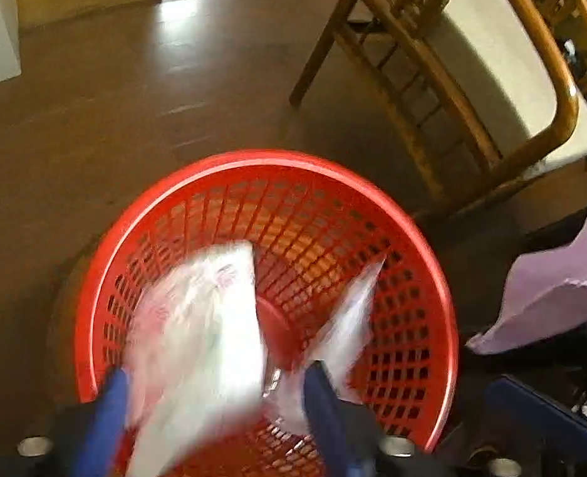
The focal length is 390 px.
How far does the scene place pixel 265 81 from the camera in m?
0.996

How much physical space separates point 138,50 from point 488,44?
863mm

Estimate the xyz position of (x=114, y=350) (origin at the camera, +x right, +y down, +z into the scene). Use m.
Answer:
(-0.088, 0.055, 0.171)

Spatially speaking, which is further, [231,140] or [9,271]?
[231,140]

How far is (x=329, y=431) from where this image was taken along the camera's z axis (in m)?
0.090

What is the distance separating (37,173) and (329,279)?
0.707 meters

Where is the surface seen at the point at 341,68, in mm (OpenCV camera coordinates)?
(163, -518, 1102)

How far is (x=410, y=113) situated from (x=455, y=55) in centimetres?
14.6

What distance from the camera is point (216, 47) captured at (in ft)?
3.315

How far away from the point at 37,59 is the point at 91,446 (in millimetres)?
1105

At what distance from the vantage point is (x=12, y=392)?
1.715 feet

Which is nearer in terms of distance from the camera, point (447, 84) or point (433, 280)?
point (433, 280)

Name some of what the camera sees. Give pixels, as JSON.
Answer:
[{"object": "red mesh basket", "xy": [416, 273]}]

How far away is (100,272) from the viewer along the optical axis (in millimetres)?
153

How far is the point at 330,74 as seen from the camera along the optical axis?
107.6 cm

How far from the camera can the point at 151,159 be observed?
786mm

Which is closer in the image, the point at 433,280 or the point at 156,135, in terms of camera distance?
the point at 433,280

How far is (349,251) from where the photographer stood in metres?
0.264
